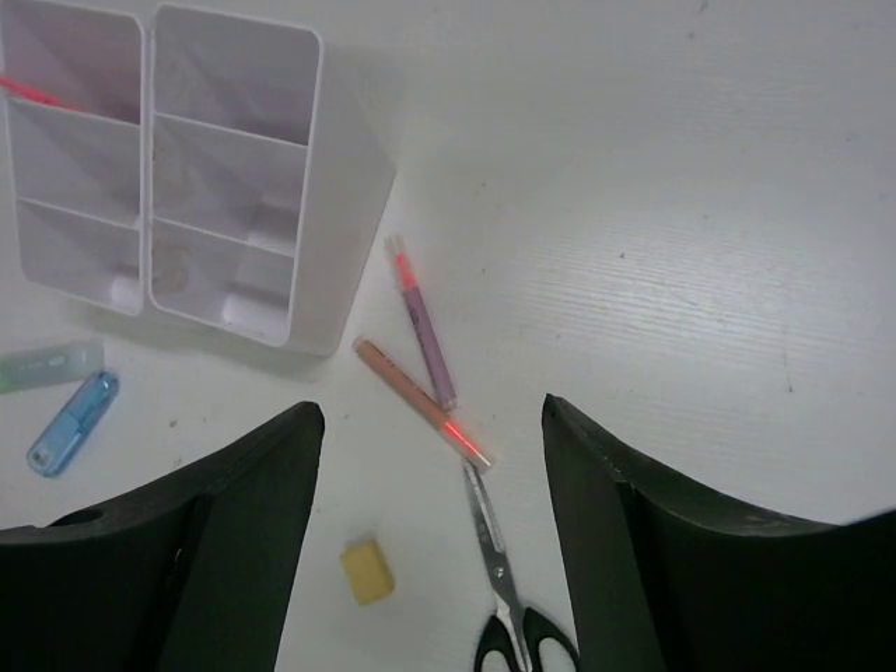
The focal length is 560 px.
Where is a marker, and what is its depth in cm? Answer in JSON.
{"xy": [371, 356], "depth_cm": 35.6}
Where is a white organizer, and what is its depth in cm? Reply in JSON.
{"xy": [226, 213], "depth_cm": 35.8}
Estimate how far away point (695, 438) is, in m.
0.321
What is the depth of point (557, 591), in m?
0.323
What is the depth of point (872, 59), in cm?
33.0
